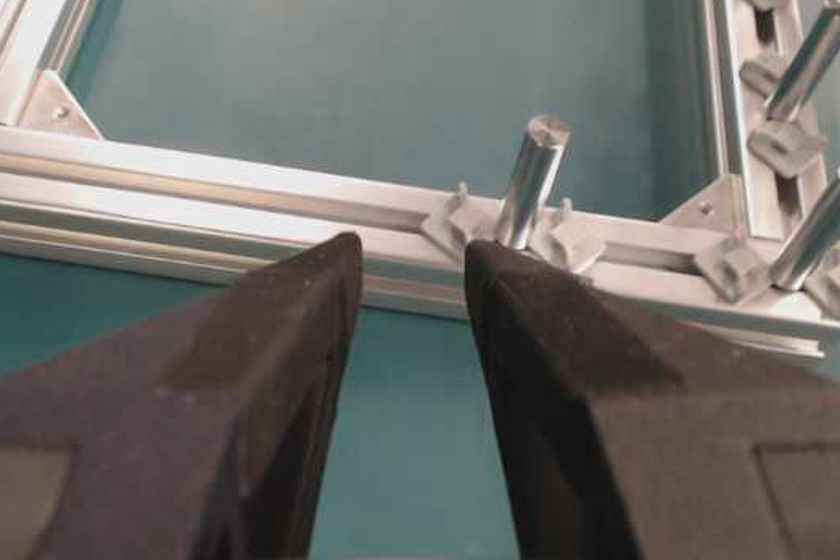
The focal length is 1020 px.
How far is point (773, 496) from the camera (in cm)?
6.8
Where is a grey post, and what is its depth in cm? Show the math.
Location: (546, 135)
Opposite edges: (512, 175), (551, 188)
Apparent span = sqrt((551 - 512)^2 + (188 - 175)^2) = 41 px
Actual span: about 1.2 cm
Distance = focal length * actual span / apparent span = 1020 * 1.2 / 41 = 29.9 cm
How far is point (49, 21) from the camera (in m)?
0.36
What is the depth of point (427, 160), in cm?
37.4
